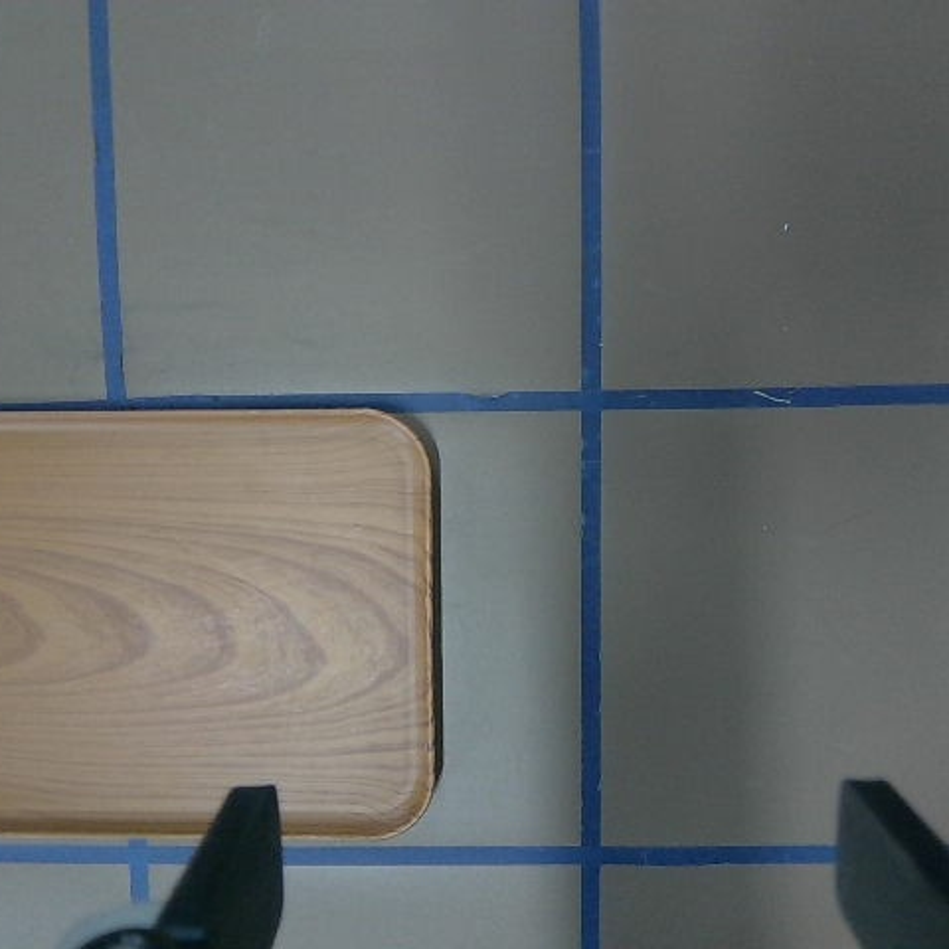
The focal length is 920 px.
Input: Is the tray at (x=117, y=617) within a radius of 60 centimetres around the gripper fingertips? Answer in JSON.
Output: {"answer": true}
